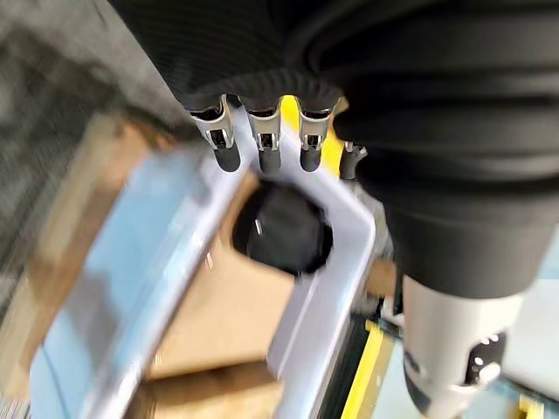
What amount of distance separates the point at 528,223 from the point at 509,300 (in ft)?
0.07

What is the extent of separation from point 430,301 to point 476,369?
24 mm

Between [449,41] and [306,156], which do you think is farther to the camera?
[306,156]

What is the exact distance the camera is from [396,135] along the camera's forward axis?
0.175ft

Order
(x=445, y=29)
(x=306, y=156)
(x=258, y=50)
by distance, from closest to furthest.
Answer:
(x=445, y=29) → (x=258, y=50) → (x=306, y=156)

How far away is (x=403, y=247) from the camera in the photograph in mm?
69

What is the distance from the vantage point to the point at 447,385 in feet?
0.26

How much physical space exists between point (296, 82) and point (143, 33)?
40 millimetres

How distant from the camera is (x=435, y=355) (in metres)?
0.07

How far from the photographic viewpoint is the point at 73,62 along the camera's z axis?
480 mm

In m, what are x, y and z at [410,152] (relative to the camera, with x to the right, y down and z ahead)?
(0.025, -0.015, 0.056)

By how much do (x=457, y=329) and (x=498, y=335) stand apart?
0.01 metres

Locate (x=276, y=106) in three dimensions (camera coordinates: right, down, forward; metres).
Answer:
(-0.004, -0.056, 0.129)

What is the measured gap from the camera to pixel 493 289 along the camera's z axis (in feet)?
0.20

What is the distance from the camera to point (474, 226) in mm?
54

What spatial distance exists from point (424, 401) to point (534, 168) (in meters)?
0.08

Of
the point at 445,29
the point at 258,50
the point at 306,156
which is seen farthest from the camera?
the point at 306,156

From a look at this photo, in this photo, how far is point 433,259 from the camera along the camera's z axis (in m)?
0.06

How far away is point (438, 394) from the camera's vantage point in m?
0.08

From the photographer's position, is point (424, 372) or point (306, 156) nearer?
point (424, 372)

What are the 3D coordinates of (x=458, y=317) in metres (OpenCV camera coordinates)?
(0.042, 0.022, 0.067)

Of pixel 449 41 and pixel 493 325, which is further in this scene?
pixel 493 325

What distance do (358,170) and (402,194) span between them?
0.049 ft
